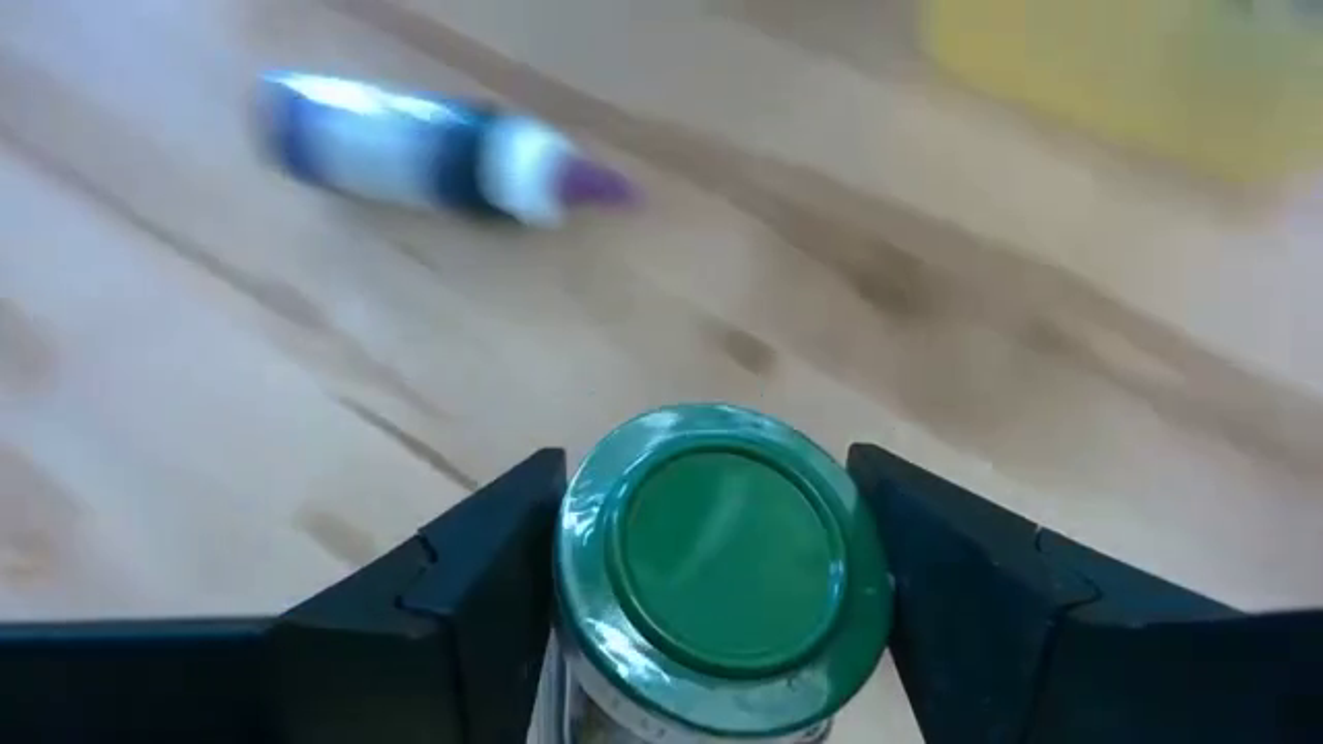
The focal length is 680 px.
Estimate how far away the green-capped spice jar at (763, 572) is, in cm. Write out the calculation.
Real size ≈ 4.3 cm
Opposite edges: (557, 576), (887, 571)
Apparent size = sqrt((887 - 557)^2 + (576 - 571)^2) = 330 px
Depth = focal length * real size / apparent size = 680 * 4.3 / 330 = 8.9 cm
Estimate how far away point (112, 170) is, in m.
0.269
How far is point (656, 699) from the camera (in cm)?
7.8
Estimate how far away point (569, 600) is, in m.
0.082
